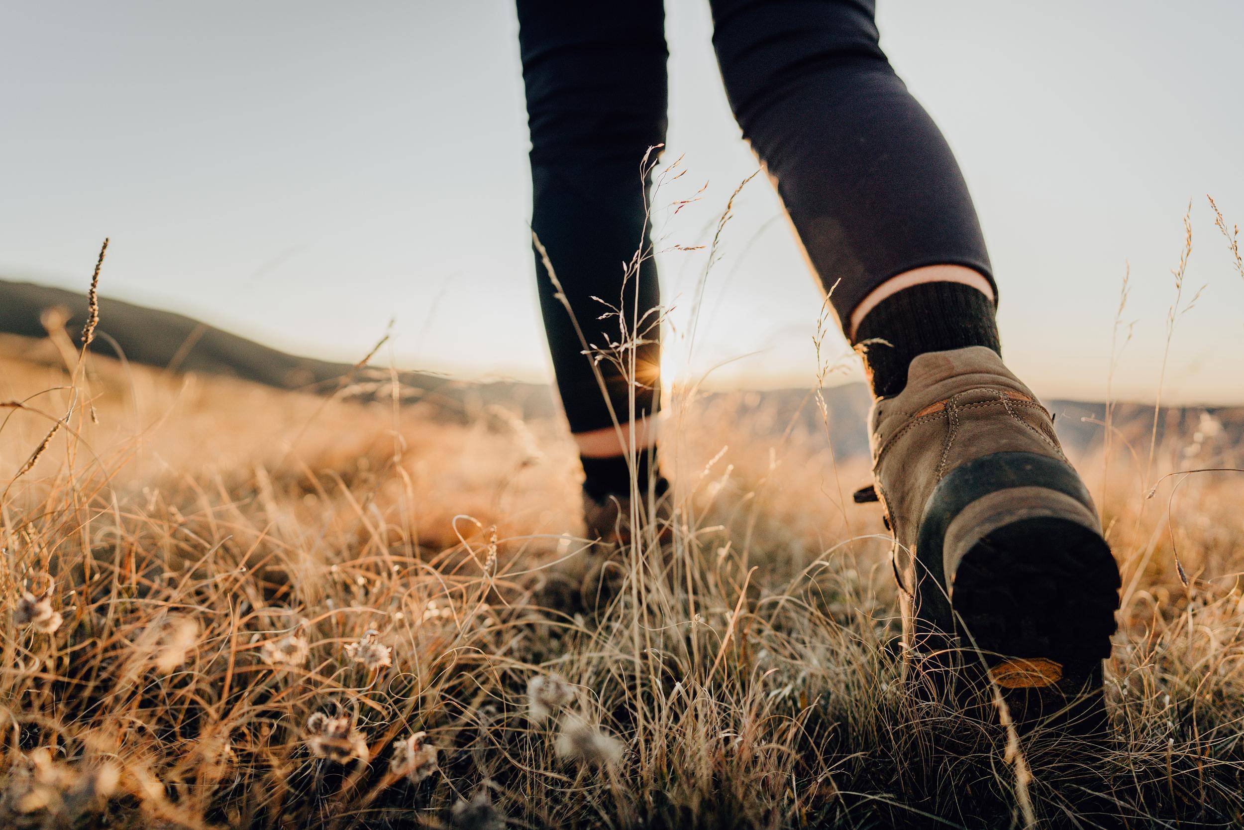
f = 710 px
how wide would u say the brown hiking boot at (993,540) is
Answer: 98 millimeters
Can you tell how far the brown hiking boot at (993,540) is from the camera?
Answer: 315 millimeters
